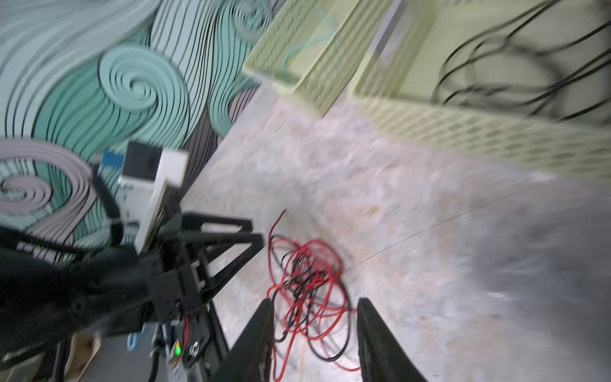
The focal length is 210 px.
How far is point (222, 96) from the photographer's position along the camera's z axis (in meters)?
0.55

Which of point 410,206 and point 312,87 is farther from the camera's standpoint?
point 312,87

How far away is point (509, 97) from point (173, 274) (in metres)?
0.38

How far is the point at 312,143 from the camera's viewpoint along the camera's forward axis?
14.73 inches

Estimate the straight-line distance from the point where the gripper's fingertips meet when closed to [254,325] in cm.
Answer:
2.9

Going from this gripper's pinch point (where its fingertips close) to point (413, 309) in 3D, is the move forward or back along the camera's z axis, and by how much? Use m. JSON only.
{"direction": "forward", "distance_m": 0.120}

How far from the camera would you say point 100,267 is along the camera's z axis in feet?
0.59

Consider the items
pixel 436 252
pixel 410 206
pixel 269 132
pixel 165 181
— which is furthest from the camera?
pixel 269 132

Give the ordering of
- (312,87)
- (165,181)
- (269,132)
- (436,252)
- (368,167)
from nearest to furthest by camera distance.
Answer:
(165,181)
(436,252)
(368,167)
(312,87)
(269,132)

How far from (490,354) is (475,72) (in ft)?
0.93

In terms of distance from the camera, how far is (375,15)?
1.154 feet

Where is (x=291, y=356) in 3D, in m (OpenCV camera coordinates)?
(-0.024, 0.191, 0.261)

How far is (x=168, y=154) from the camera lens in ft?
0.62

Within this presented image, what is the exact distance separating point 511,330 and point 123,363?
62.5cm

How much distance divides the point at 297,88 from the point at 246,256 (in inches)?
9.44

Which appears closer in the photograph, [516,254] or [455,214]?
[516,254]

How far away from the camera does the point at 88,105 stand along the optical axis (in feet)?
1.36

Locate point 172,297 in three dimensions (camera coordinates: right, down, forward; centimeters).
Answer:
(-11.6, 8.5, 18.0)

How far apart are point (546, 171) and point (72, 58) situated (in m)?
0.70

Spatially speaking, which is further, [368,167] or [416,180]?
[368,167]

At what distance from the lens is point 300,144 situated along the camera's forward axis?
389 millimetres

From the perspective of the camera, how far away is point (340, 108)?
0.37 metres

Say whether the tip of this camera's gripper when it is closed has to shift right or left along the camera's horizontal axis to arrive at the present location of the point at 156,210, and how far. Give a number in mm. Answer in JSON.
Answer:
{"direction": "left", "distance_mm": 134}

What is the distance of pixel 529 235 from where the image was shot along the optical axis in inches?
7.52

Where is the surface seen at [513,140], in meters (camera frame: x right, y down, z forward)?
(0.173, -0.039, 0.183)

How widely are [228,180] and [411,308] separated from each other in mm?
405

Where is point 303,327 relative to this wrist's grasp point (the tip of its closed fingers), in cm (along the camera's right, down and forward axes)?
(-0.9, 10.9, 17.0)
